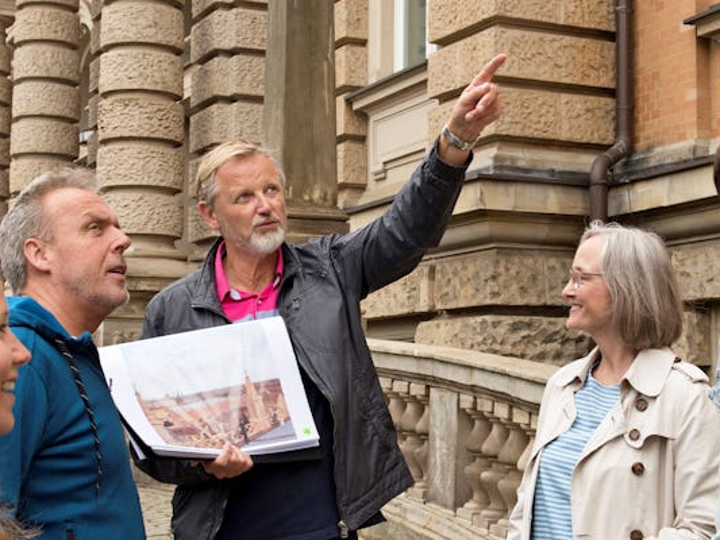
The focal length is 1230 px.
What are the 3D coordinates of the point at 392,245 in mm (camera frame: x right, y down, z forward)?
(96, -74, 3627)

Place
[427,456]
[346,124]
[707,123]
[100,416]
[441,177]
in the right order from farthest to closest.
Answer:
[346,124] > [707,123] > [427,456] > [441,177] > [100,416]

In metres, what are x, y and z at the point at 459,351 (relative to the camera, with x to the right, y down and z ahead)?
(0.45, 0.37, 5.56)

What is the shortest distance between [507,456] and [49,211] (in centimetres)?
251

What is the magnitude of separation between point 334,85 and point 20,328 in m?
7.54

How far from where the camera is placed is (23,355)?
206 centimetres

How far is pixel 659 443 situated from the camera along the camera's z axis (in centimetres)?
297

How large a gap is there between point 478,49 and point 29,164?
903 cm

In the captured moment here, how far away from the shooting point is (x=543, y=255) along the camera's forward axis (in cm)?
833

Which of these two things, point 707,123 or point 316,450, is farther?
point 707,123

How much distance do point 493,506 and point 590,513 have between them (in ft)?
7.49

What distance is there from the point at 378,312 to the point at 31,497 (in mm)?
6994

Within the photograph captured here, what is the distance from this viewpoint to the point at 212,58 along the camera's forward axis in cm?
1310

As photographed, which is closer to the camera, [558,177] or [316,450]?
[316,450]

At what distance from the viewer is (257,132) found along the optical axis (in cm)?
1277

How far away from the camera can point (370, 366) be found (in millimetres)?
3582

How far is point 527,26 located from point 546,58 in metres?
0.25

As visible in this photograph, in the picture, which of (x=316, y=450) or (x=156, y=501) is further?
(x=156, y=501)

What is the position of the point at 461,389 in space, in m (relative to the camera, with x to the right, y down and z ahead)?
(0.45, 0.53, 5.45)

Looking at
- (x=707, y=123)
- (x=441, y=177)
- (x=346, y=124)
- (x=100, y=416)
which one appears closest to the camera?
(x=100, y=416)

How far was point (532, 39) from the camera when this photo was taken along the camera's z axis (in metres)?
8.27

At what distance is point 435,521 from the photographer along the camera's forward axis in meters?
5.61

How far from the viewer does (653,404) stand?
3.01 metres
